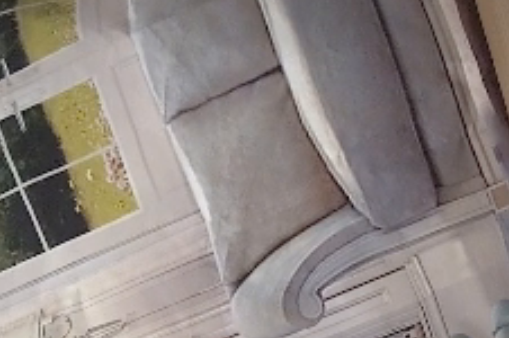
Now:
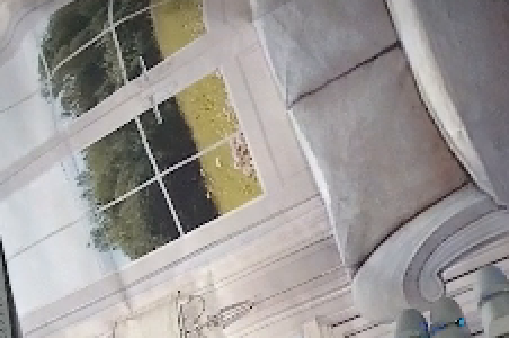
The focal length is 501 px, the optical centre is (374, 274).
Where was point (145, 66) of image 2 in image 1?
[8, 70]
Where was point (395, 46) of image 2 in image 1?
[276, 70]
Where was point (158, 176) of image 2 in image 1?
[20, 187]
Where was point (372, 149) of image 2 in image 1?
[253, 169]
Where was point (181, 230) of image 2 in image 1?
[45, 246]
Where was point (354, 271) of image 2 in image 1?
[233, 289]
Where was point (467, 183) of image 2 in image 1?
[345, 205]
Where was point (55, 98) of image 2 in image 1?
out of view
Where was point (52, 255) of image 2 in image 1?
out of view
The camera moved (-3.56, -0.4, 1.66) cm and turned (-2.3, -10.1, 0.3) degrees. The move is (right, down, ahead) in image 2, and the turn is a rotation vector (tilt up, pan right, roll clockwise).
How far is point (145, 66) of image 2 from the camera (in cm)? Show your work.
Same point in image 1: (8, 70)
Lens distortion: small, but non-square pixels can throw off triangulation
Depth by eye ~ 65.0 cm
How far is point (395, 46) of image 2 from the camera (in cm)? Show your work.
Same point in image 1: (276, 70)
Lens distortion: small, but non-square pixels can throw off triangulation
Depth by eye ~ 56.0 cm
